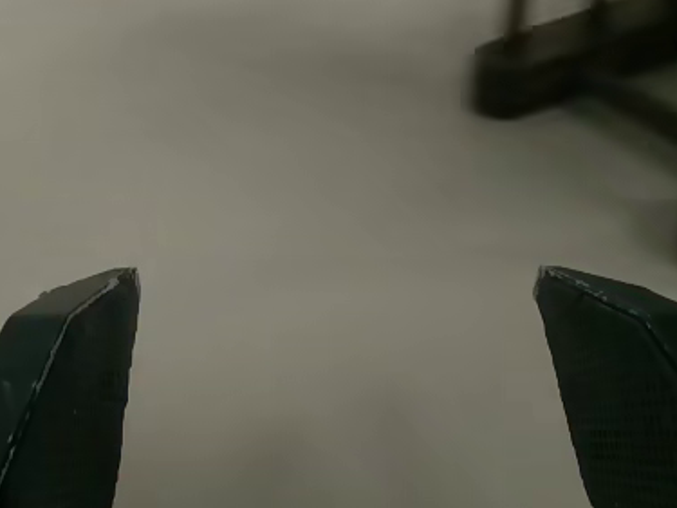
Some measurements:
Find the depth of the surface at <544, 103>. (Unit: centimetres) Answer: 25.2 centimetres.
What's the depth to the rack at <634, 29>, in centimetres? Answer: 25.5 centimetres.
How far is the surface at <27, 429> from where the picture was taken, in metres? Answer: 0.062 metres.
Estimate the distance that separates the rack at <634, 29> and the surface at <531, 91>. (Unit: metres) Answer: 0.046 metres.
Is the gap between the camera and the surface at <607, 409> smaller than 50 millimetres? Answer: No.
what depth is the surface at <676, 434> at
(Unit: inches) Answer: 2.9 inches.
